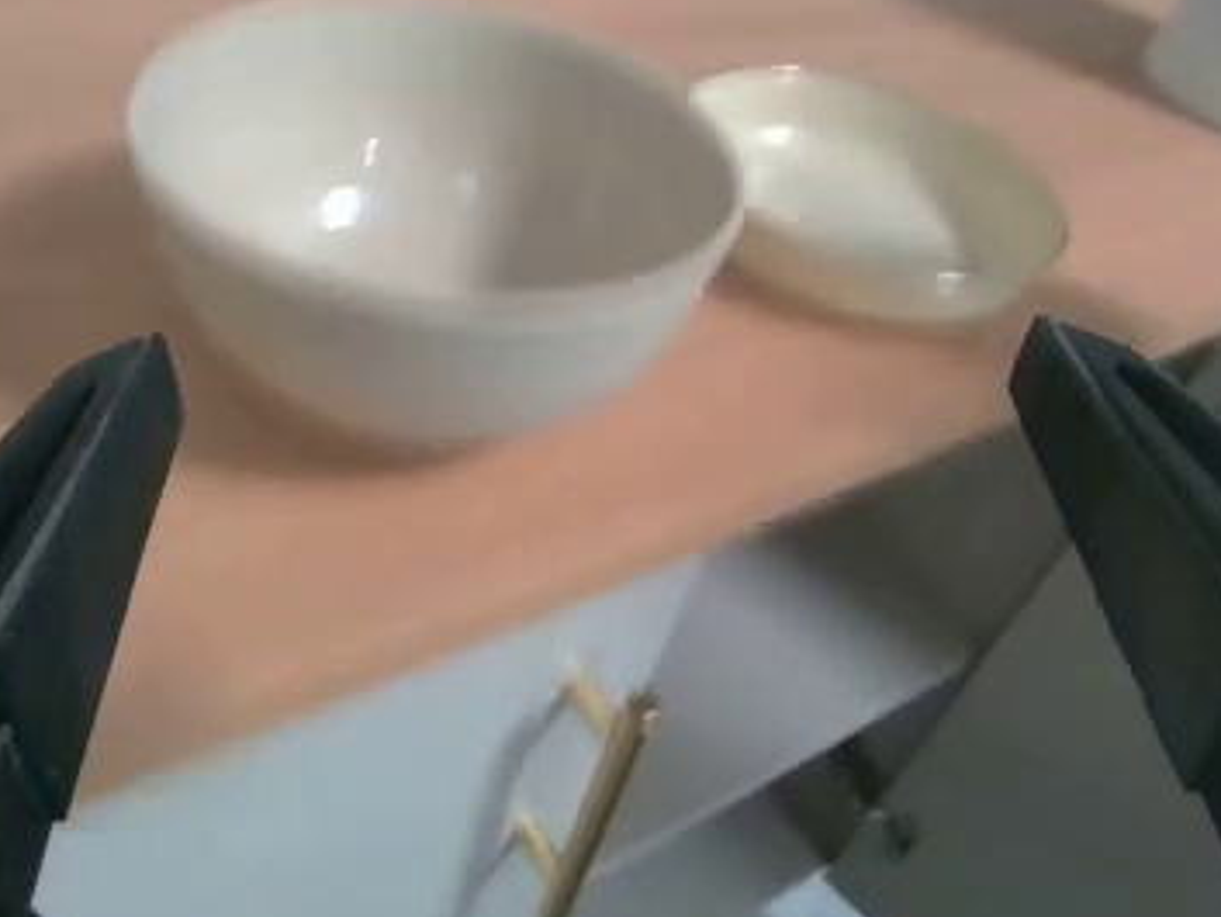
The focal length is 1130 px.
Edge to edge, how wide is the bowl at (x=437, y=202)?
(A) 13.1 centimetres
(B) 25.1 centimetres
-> A
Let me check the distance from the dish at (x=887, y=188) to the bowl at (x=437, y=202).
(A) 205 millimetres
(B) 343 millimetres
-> A
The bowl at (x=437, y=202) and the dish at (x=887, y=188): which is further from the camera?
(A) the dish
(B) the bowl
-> A
